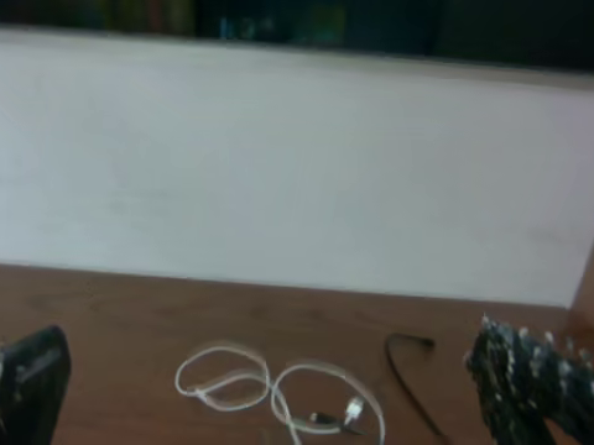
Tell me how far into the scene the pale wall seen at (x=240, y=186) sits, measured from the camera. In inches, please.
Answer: 24.6
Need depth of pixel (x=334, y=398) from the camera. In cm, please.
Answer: 46.4
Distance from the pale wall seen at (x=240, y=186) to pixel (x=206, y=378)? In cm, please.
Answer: 29.0
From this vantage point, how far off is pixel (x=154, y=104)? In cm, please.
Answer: 57.6
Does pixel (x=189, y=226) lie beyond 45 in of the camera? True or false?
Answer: False.
